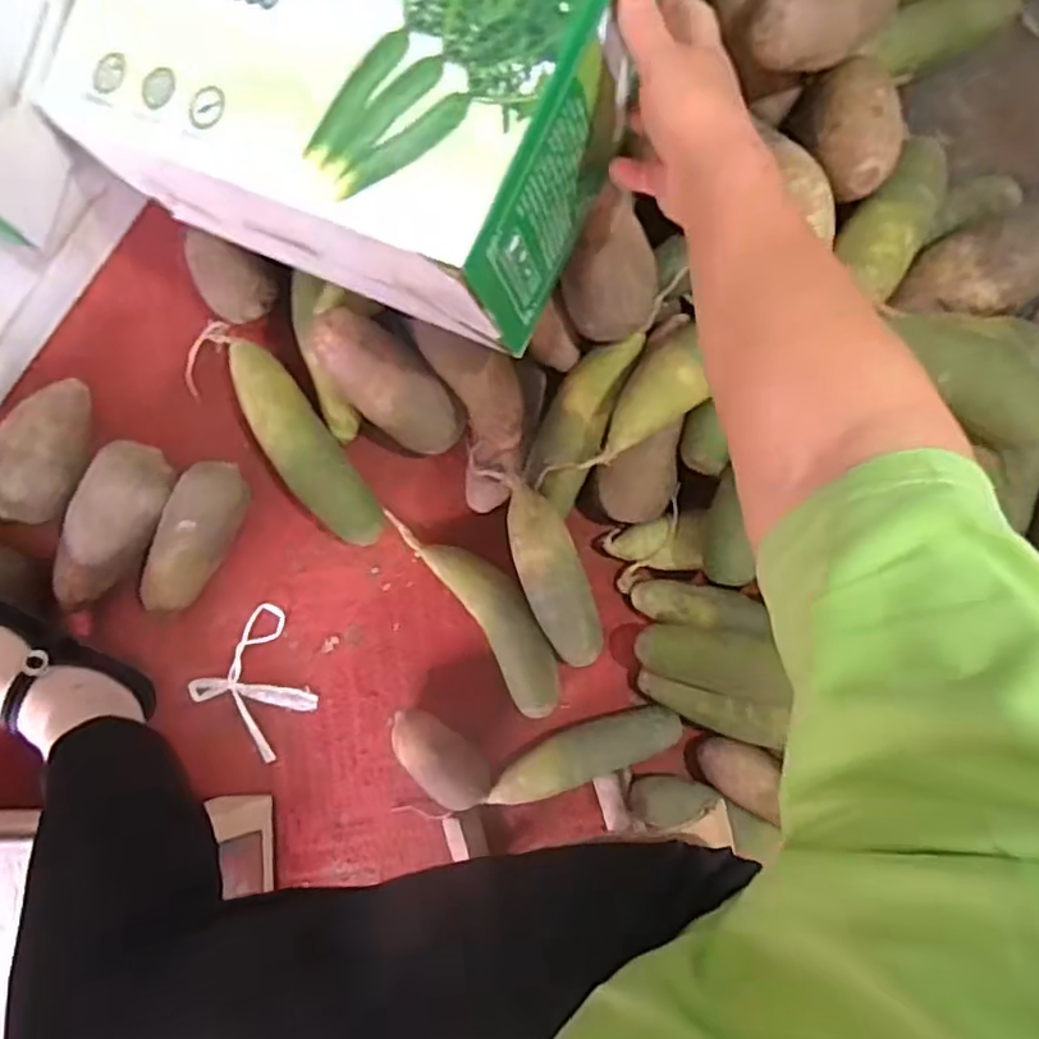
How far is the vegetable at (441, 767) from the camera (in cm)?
71.9
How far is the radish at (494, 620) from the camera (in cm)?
71.4
